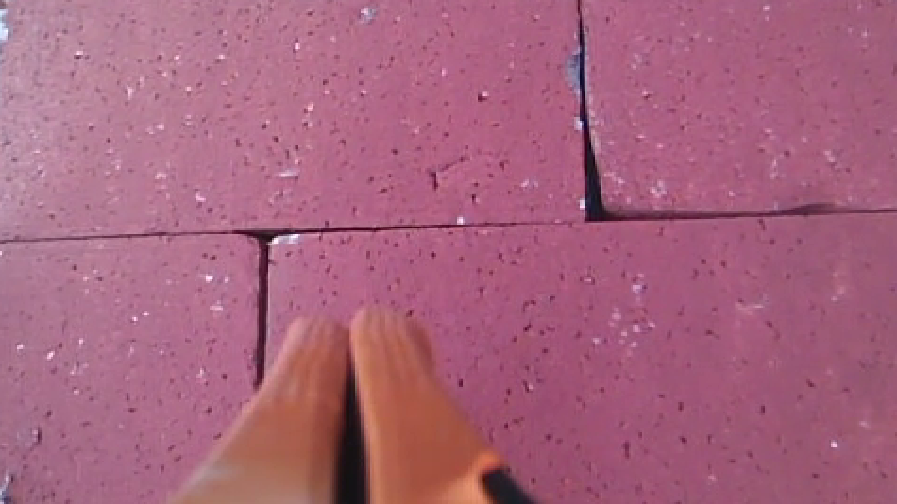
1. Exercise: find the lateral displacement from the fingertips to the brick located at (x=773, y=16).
Should be 138 mm right.
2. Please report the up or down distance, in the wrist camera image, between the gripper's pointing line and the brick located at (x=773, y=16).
It's 2 mm up.
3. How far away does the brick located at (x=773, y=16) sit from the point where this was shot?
Its depth is about 306 mm.
